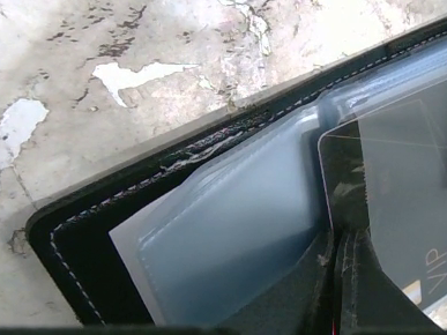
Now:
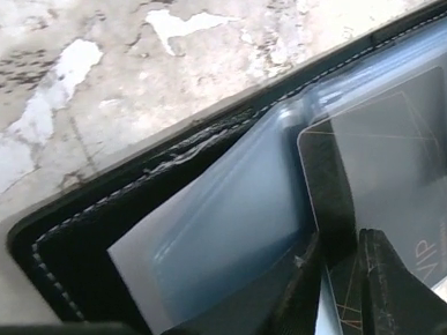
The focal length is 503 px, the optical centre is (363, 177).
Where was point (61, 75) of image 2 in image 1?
[5, 135]
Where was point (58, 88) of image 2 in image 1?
[2, 147]
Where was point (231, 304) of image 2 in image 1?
on the gripper
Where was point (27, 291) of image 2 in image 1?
out of view
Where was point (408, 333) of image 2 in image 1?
on the gripper
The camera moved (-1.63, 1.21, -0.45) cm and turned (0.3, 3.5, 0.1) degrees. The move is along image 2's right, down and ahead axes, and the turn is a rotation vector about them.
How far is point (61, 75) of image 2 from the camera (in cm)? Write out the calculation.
Match in image 1: (5, 135)
Lens distortion: too large to triangulate
Depth by eye ≈ 9.5 cm
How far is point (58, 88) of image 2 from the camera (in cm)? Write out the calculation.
Match in image 1: (2, 147)
Lens distortion: too large to triangulate
Depth by eye ≈ 9.5 cm
